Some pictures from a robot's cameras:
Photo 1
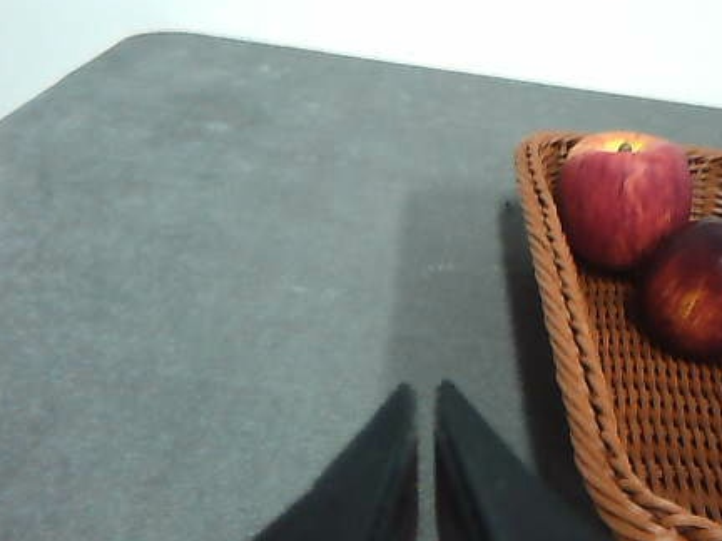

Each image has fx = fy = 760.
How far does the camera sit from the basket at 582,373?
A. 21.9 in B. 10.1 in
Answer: B. 10.1 in
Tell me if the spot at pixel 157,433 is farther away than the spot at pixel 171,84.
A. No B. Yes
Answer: A. No
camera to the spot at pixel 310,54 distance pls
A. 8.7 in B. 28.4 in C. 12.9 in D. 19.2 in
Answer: B. 28.4 in
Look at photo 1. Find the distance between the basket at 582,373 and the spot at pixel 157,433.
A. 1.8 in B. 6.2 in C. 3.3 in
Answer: B. 6.2 in
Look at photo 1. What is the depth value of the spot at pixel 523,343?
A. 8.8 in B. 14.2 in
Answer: B. 14.2 in
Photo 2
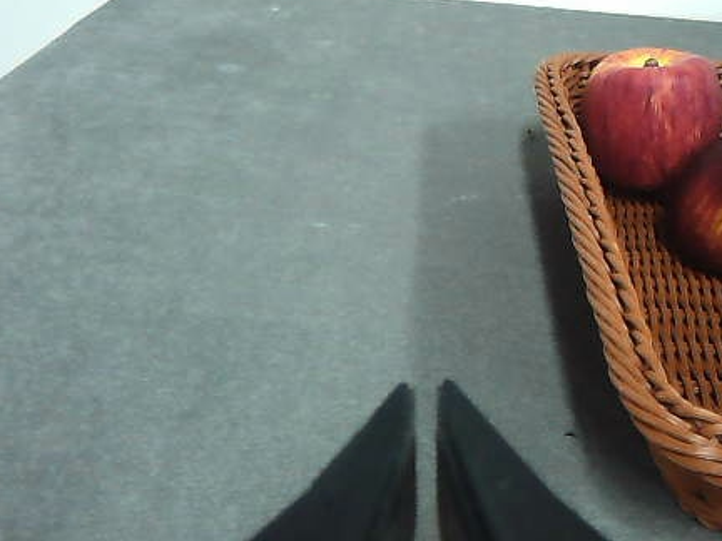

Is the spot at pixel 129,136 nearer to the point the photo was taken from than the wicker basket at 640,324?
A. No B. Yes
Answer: A. No
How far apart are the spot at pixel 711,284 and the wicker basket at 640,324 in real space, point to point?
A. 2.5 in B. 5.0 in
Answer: B. 5.0 in
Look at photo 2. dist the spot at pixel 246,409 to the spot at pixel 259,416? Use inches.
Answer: 0.2 in
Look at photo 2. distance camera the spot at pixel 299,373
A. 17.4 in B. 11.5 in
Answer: B. 11.5 in
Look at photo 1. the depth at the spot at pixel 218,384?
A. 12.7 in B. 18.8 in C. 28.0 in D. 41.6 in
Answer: A. 12.7 in
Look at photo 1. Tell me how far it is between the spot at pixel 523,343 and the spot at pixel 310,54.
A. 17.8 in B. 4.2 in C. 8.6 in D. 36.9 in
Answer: A. 17.8 in
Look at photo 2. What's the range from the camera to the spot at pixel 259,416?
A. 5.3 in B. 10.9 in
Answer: B. 10.9 in
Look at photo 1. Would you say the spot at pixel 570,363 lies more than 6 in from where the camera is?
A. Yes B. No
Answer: A. Yes
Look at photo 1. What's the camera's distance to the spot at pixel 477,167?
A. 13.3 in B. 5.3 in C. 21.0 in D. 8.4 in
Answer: C. 21.0 in
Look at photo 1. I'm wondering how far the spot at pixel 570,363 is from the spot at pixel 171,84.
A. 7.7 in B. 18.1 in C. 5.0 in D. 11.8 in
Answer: B. 18.1 in
